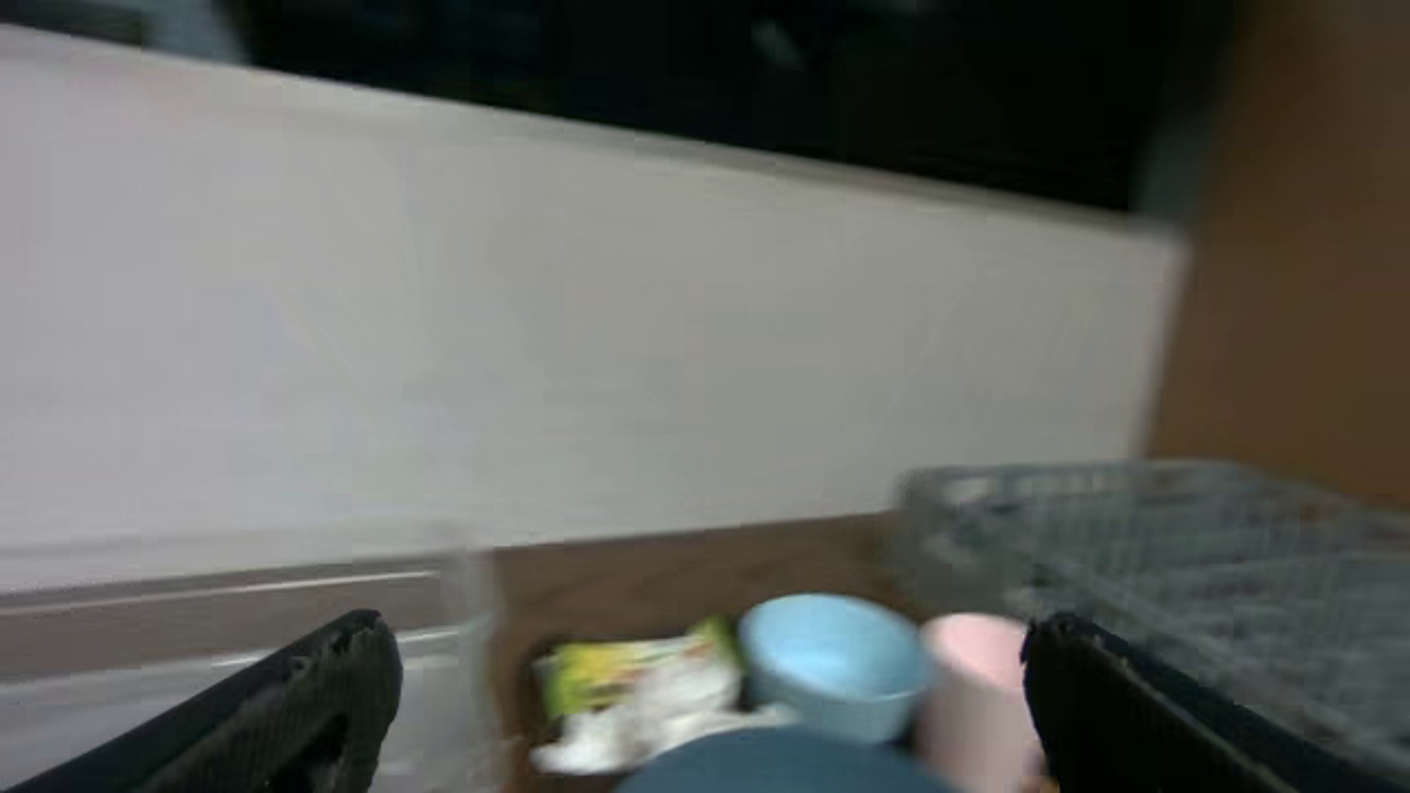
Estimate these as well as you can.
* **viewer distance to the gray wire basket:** 54.9 centimeters.
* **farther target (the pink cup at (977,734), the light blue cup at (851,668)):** The light blue cup.
